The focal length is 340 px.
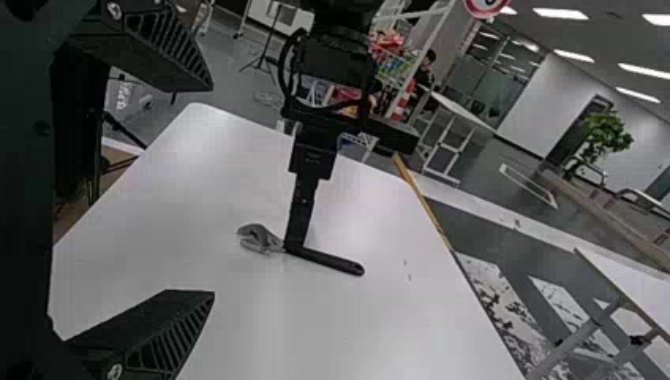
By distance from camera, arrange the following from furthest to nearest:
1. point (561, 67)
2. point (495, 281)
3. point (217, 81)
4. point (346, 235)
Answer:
point (561, 67) > point (217, 81) > point (495, 281) > point (346, 235)

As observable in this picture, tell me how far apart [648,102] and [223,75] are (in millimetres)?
6803

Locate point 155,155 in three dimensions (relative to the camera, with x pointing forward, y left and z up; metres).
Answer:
(0.539, 0.292, 0.051)

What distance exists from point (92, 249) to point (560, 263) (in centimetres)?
376.2

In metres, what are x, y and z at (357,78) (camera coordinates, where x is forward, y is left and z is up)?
(0.412, -0.021, 0.132)

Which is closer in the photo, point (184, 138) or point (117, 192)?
point (117, 192)

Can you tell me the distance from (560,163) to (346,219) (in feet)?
22.268

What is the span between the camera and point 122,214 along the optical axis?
410 mm

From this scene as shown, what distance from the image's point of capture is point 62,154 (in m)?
1.021

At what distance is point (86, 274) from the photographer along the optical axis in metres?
0.326

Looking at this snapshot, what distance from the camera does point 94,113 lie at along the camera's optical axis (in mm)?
1042

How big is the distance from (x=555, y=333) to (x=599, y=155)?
17.810 feet

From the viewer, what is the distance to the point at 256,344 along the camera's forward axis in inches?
13.52

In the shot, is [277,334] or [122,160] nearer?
[277,334]

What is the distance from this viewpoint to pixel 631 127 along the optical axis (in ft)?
19.339

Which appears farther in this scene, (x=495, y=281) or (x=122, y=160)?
(x=495, y=281)

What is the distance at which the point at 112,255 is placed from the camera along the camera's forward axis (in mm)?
357

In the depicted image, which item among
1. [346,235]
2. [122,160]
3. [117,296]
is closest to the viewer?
[117,296]

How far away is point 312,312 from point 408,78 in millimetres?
1096

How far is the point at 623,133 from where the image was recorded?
5.933 metres

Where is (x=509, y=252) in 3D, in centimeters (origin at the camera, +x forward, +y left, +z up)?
(289.0, -143.0, -54.1)

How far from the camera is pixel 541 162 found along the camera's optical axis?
624.8 cm

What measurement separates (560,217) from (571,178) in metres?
2.076
